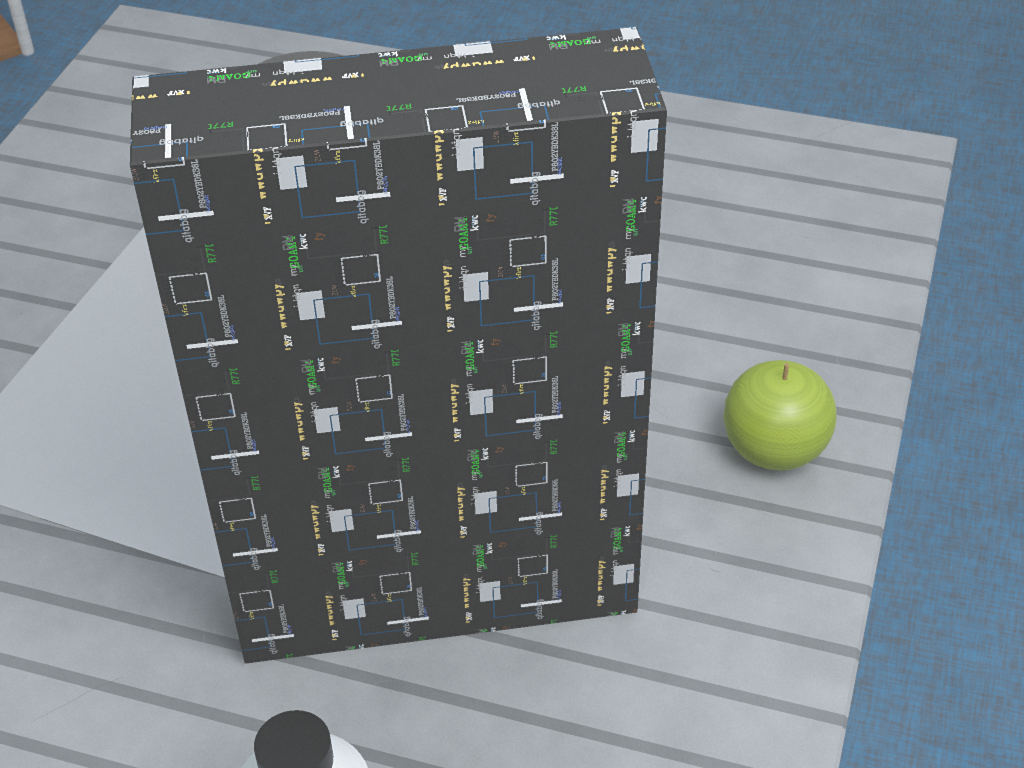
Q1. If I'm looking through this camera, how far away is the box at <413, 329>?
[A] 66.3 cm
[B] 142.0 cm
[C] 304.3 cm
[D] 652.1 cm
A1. A

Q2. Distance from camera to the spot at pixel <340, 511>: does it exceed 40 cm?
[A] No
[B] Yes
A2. B

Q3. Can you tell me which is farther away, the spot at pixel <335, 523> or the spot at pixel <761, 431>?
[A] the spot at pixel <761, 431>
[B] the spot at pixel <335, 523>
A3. A

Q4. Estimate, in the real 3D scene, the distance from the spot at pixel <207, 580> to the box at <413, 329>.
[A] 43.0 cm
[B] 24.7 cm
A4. B

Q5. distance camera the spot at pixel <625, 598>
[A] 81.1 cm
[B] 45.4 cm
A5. A

